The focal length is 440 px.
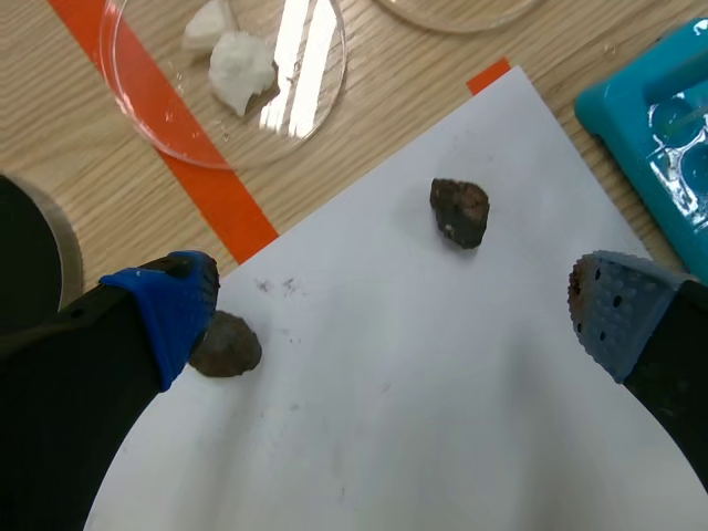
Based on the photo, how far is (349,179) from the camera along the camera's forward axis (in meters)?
0.173

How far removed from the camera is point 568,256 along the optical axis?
176 mm

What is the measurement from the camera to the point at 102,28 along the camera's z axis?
0.170m

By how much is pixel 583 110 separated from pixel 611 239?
0.053 metres

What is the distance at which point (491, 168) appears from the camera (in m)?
0.175

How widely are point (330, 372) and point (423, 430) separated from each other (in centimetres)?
4.4

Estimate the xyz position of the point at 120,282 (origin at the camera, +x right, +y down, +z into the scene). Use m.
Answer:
(-0.044, 0.002, 0.080)

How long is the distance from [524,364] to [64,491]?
0.516 ft

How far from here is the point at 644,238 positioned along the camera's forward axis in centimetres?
17.7

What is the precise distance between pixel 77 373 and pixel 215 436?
0.387 ft

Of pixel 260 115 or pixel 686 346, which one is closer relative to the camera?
pixel 686 346

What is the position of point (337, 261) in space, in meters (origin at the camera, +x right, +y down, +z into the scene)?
(-0.008, -0.005, 0.173)

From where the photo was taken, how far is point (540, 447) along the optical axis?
177mm

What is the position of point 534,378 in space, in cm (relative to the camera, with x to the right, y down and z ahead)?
(7.2, 4.3, 17.6)

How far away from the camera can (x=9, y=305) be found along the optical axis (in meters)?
0.165

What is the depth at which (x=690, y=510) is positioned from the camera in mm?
179

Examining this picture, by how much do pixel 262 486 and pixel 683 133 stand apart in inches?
8.40

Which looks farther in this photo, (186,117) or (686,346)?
(186,117)

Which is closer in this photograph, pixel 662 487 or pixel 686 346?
pixel 686 346

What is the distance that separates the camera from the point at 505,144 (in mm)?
175
